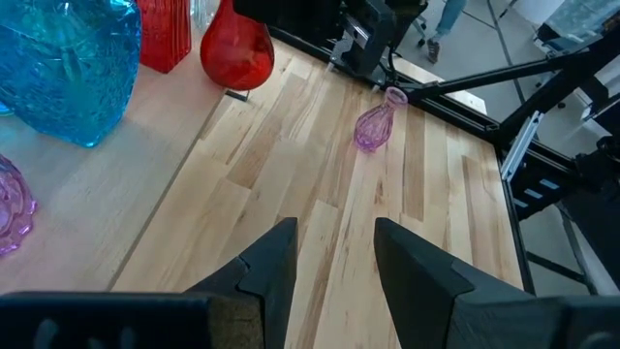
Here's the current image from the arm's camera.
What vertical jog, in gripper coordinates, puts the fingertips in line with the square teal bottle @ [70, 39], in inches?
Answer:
2.7 inches up
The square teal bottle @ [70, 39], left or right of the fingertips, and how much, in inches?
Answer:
5.4 inches to the left
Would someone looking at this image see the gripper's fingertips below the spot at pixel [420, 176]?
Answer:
yes
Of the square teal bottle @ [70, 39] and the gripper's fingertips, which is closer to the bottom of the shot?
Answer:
the gripper's fingertips
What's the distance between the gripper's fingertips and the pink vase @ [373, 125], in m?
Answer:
0.431 meters
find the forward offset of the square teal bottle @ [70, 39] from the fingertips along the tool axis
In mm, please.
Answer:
80 millimeters
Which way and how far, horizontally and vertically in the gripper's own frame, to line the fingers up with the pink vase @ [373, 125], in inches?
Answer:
3.5 inches to the right and 1.6 inches down
